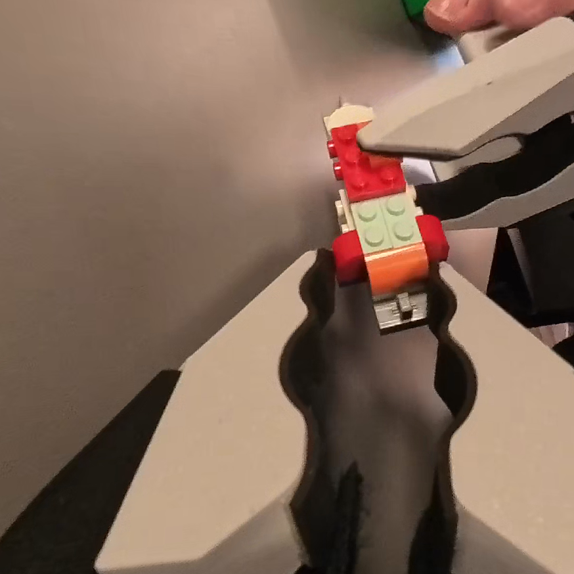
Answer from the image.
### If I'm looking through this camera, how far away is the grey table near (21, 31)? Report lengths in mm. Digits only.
123

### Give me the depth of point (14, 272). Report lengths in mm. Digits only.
105

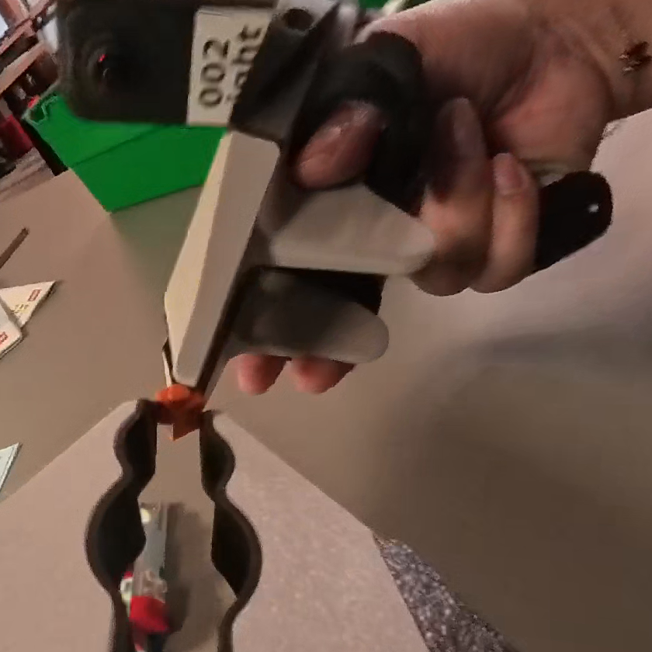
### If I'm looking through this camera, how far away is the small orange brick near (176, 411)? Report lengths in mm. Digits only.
138

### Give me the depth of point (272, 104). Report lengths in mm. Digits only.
175

